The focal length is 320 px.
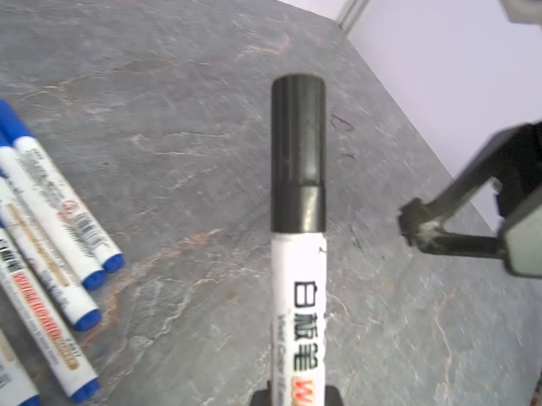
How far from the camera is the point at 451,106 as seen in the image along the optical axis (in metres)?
0.600

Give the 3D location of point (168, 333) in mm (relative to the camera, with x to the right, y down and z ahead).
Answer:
(-66, 80, 205)

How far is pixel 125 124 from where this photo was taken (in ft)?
0.938

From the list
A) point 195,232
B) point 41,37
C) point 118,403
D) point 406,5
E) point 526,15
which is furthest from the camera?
point 406,5

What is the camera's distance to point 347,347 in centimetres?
26.2

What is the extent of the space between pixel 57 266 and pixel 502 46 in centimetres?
69.5

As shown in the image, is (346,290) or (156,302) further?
(346,290)

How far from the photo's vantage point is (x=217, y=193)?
29.1cm

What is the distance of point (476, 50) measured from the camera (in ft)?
1.884

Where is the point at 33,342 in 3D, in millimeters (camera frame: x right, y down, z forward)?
(-127, 71, 173)

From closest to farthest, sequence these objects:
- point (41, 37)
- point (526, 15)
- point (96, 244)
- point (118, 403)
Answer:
point (526, 15) < point (118, 403) < point (96, 244) < point (41, 37)

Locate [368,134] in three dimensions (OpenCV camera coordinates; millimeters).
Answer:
(157, -100, 505)

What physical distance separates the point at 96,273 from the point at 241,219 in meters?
0.123

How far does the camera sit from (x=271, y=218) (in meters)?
0.065

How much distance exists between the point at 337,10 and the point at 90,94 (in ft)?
2.080

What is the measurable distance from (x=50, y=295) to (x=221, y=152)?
0.603 feet

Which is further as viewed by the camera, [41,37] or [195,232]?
[41,37]

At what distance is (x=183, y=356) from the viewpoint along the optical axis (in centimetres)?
20.1

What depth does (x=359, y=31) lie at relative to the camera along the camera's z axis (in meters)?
0.739

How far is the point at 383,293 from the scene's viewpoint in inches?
12.56

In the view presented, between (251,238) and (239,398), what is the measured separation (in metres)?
0.120

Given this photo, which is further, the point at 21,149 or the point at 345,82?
the point at 345,82

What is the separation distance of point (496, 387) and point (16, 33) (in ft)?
1.828
